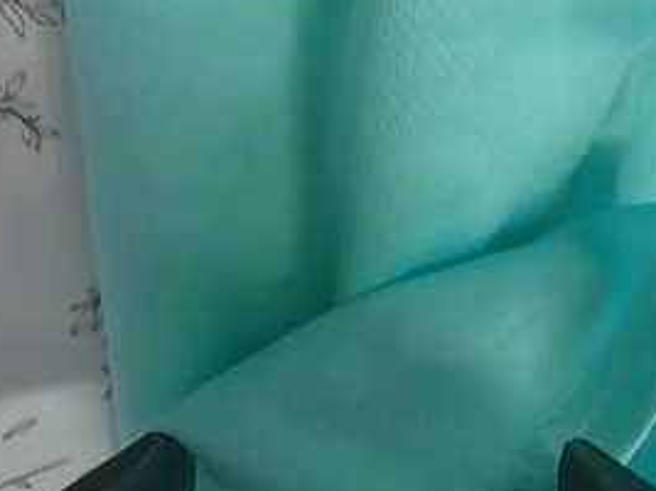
The distance from the camera to the spot at pixel column 455, row 433 comes out to 5.6 inches.
In camera coordinates, the spot at pixel column 615, row 256 has a depth of 6.0 inches.
The distance from the camera to the spot at pixel column 605, row 163 is 6.7 inches.
In this image, the depth of the spot at pixel column 460, row 170 is roughly 5.9 inches.
The segment joining the spot at pixel column 517, row 182 and the spot at pixel column 455, row 433 has a length of 1.7 inches.
